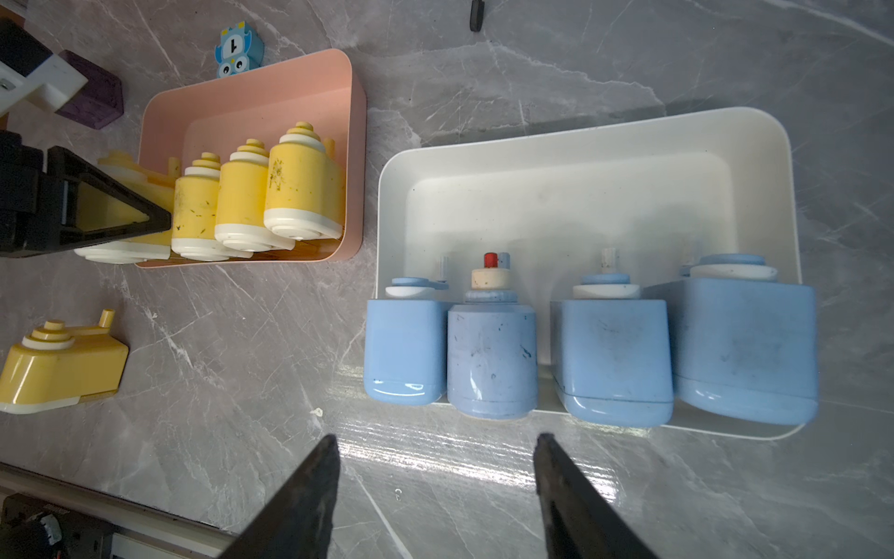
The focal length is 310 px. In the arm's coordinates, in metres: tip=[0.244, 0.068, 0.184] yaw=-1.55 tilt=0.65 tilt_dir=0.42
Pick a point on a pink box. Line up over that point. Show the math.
Pink box: at (252, 73)
Spot straight below the gripper: (481, 390)
Error right in the picture ≈ -0.240 m
Error up in the picture ≈ 0.264 m
Picture right, in the arm's axes = (cos(yaw), sin(yaw)) = (cos(-1.55), sin(-1.55)) = (0.021, -1.000)
Picture up, in the arm's axes = (-sin(yaw), cos(yaw)) = (1.000, 0.021)
Move = error right × picture right + error up × picture up = -0.240 × (0.021, -1.000) + 0.264 × (1.000, 0.021) = (0.259, 0.246) m
Target = tip + move = (0.244, 0.068) + (0.259, 0.246) = (0.503, 0.314) m
Length of the move = √(0.259² + 0.246²) = 0.357 m
Already lined up (within 0.02 m)? 0.357 ≥ 0.02, so no
